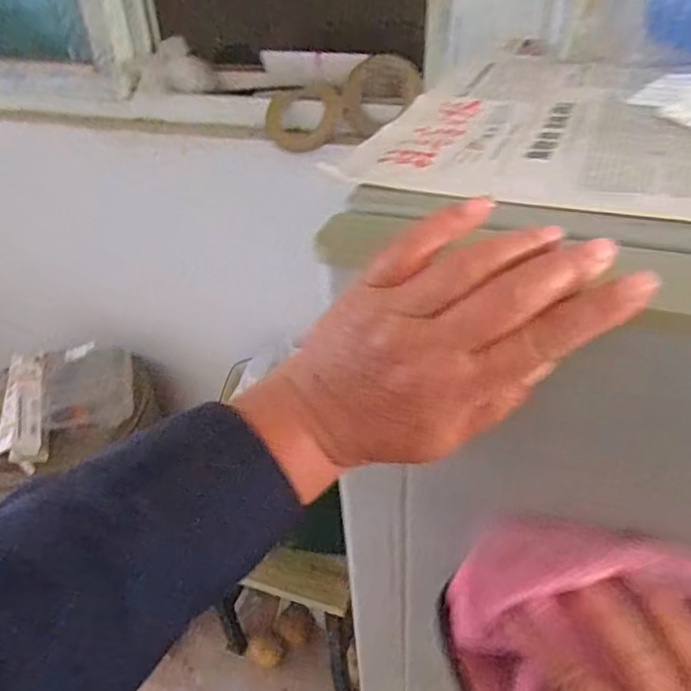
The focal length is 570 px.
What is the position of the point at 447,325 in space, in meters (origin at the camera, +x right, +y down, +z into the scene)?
(0.041, -0.008, 0.233)

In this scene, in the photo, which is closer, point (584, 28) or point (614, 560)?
point (614, 560)

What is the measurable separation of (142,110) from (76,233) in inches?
29.64

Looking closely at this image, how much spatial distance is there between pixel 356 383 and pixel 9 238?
1722 millimetres

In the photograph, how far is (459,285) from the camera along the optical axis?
232 millimetres

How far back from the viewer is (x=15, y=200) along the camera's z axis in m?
1.613

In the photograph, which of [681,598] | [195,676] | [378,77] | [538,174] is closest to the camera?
[681,598]

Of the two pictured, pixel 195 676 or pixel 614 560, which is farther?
pixel 195 676

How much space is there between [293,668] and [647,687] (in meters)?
1.322

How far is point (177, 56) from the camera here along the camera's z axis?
3.138 feet

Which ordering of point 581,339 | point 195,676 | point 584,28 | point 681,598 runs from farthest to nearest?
point 195,676 > point 584,28 > point 681,598 > point 581,339

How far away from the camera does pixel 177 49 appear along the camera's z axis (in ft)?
3.113

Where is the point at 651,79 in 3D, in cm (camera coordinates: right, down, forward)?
(25.4, -22.0, 47.5)

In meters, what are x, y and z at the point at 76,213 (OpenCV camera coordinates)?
(-0.779, -0.383, 1.664)

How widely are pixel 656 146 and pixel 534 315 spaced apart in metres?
0.211

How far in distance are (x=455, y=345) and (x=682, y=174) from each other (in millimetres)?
184

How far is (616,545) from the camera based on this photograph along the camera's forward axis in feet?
0.957

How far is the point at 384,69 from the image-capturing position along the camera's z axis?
84.1 cm

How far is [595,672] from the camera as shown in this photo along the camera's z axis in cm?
28.6

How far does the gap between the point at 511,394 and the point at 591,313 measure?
1.96 inches

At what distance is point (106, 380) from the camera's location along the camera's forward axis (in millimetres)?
1195

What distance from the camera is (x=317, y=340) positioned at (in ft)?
0.883

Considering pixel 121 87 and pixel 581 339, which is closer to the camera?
pixel 581 339
